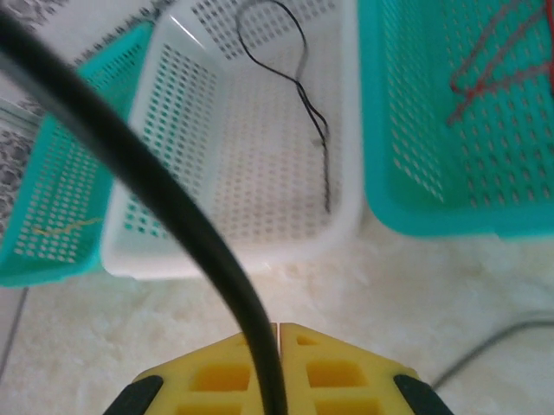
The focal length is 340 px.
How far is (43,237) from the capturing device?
0.511 m

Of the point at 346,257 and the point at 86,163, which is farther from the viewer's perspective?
the point at 86,163

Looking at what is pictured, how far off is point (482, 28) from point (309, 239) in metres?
0.257

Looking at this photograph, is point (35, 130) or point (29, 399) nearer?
point (29, 399)

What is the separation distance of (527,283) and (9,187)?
0.859 m

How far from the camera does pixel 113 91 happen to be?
0.567m

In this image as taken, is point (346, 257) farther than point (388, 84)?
Yes

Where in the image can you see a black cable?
[151,177]

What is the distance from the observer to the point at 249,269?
22.8 cm

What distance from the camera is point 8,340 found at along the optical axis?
0.642 meters

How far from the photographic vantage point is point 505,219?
15.3 centimetres

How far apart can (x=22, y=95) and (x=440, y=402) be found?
2.781 ft

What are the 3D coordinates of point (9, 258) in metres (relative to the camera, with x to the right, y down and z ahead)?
(-0.376, 0.067, 0.474)

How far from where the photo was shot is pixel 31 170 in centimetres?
52.2

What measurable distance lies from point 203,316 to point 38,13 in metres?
0.511

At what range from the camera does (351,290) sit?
0.953 feet

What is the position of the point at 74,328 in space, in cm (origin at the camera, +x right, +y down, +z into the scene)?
(-29.9, 17.3, 49.8)

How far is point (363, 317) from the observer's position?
276mm
